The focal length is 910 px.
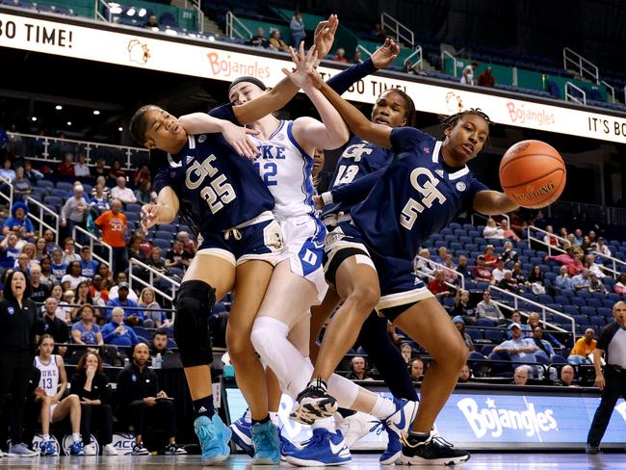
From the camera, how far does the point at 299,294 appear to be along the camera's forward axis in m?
4.81

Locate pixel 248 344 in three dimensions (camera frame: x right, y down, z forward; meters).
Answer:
(-0.34, 0.58, 4.80)

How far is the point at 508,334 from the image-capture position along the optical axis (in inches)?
624

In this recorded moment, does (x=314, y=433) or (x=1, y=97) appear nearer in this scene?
(x=314, y=433)

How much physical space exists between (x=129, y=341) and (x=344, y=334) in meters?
7.38

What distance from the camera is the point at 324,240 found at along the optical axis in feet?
16.7

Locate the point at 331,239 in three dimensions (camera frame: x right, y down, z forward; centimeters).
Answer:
(11, 2, 516)

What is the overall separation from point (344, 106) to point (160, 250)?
10.7 metres

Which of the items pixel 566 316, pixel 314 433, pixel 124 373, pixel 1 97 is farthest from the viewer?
pixel 1 97

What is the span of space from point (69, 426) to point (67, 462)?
412 cm

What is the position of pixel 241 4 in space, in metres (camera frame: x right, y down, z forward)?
(-1.85, -5.95, 23.38)

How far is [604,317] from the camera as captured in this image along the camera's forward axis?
19062mm

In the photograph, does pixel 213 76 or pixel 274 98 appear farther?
pixel 213 76

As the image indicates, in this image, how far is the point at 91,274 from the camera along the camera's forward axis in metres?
13.3

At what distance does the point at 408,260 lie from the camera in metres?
5.25

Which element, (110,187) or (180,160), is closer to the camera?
(180,160)

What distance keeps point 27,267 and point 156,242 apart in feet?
14.4

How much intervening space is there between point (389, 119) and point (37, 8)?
13.3m

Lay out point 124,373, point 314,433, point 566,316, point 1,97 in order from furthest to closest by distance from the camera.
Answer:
point 1,97, point 566,316, point 124,373, point 314,433

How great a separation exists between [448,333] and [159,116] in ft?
6.55

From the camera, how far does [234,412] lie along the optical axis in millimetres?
9164

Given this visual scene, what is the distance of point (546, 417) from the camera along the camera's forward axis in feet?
37.1

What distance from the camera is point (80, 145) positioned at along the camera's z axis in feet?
61.5
